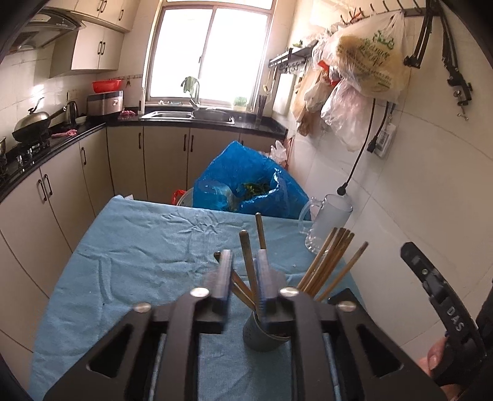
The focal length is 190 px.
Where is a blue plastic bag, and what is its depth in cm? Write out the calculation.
Location: (219, 188)
Edge pixels: (203, 172), (298, 185)
Size in the image = √((298 − 203)² + (185 − 172)²) = 96 px
Real size ≈ 39.4 cm
Depth = focal length × real size / size in the image = 190 × 39.4 / 96 = 78.0 cm
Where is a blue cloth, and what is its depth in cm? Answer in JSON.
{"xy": [141, 251], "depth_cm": 37.4}
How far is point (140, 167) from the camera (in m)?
1.368
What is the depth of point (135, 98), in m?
1.458
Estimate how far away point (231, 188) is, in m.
0.790
